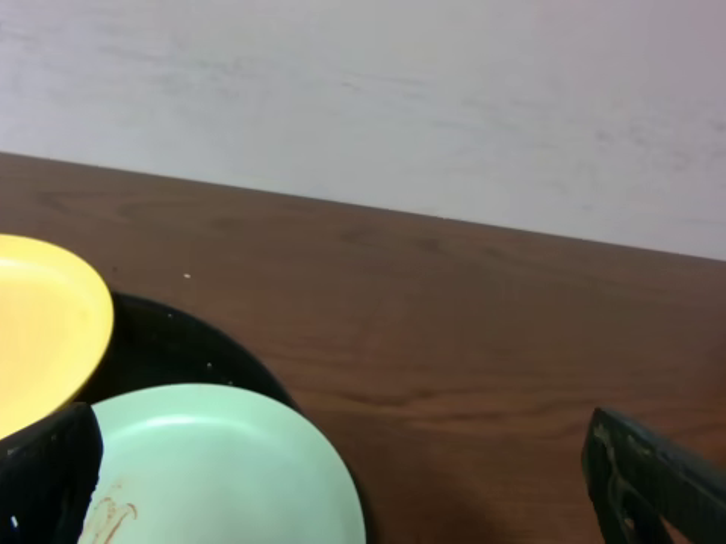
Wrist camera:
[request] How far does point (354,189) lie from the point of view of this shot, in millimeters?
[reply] 614 mm from the camera.
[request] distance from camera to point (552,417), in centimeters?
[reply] 35.2 cm from the camera.
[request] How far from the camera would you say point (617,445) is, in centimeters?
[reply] Its depth is about 8.8 cm.
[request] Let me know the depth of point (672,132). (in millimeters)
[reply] Roughly 579 mm from the viewpoint.
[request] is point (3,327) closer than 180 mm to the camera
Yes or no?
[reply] no
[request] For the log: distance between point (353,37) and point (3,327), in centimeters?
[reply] Straight line: 42.4 cm.
